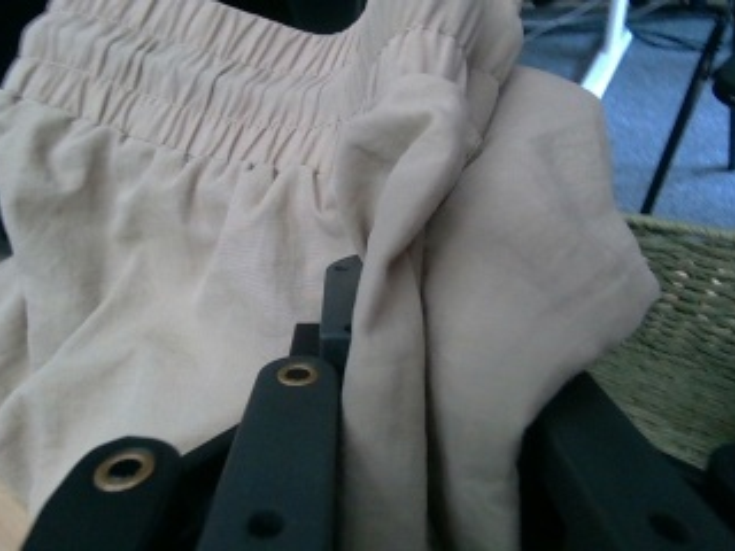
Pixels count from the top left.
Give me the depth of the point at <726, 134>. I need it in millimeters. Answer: about 1277 millimeters
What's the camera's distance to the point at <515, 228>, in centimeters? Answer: about 6.6 centimeters
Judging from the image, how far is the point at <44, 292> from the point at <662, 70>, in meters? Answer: about 1.784 meters
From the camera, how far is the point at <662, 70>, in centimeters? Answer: about 151.1 centimeters
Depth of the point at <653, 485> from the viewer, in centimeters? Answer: about 5.3 centimeters
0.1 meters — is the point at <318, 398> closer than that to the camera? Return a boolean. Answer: true
